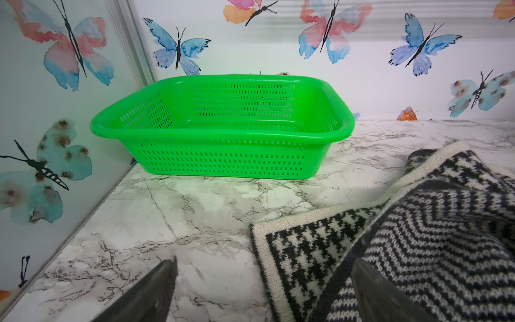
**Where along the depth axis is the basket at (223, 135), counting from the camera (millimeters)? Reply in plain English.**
The z-distance from the camera to the basket at (223, 135) is 218 millimeters.

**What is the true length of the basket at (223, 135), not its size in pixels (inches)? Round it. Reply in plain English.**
In the real world, the longest dimension of the basket at (223, 135) is about 14 inches.

